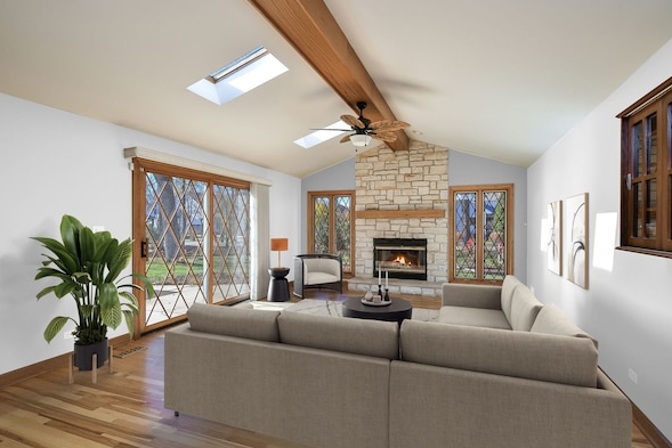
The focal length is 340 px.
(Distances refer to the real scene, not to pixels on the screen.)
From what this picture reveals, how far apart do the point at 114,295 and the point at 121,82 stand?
1883mm

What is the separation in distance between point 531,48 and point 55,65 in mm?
3625

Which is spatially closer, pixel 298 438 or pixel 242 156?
pixel 298 438

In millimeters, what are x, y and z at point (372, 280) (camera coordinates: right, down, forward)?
(745, 1152, 6919)

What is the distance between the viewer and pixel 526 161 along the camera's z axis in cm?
578

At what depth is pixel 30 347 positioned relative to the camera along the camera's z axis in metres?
3.11

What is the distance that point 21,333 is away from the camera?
3.05 meters

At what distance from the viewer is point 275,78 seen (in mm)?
3712

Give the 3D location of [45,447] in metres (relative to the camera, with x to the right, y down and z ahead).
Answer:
(-1.76, 1.35, 2.12)

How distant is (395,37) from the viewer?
278 cm

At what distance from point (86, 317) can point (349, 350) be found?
2.57m

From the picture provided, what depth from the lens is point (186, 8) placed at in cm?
248

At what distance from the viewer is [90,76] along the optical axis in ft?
9.81

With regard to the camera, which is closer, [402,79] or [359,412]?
[359,412]

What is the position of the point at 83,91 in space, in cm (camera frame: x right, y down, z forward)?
(-225, -118, 316)

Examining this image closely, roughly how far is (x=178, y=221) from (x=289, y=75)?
8.09ft

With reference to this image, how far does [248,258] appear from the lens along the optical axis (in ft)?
20.6

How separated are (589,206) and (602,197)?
0.28 m

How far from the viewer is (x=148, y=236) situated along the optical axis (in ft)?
14.1

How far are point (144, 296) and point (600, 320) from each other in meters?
4.78

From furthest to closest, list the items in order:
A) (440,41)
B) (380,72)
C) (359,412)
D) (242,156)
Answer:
1. (242,156)
2. (380,72)
3. (440,41)
4. (359,412)

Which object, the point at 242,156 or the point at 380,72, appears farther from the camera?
the point at 242,156

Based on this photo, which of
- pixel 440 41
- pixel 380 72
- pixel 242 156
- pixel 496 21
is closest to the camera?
pixel 496 21
